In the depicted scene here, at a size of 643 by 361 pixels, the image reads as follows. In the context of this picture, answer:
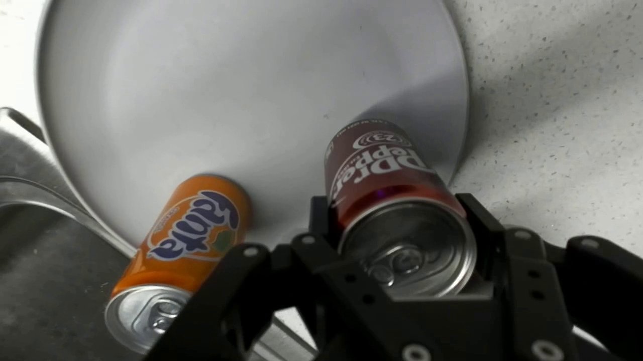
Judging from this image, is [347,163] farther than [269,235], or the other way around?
[269,235]

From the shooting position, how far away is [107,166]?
0.816ft

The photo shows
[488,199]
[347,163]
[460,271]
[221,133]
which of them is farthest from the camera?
[488,199]

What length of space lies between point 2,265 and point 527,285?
578 mm

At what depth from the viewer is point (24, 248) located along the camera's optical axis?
438 millimetres

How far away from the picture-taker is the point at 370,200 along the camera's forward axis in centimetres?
13.8

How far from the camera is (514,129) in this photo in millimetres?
258

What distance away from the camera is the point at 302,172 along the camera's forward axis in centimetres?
26.1

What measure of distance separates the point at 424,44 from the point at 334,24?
55 millimetres

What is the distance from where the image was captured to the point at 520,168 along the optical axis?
0.27 metres

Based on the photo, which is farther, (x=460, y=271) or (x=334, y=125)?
(x=334, y=125)

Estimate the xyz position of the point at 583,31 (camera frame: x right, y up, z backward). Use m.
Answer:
(0.162, 0.091, -0.229)

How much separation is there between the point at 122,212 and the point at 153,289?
114 millimetres

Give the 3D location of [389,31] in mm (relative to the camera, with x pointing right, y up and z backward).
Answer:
(38, 87, -219)

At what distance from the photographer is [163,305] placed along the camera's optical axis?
0.18 metres

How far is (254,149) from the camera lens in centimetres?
25.2

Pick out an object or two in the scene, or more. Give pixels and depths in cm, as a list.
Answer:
- Dr Pepper (387, 180): 14.4 cm
- plate (226, 100): 23.6 cm

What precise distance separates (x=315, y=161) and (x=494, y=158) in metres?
0.13
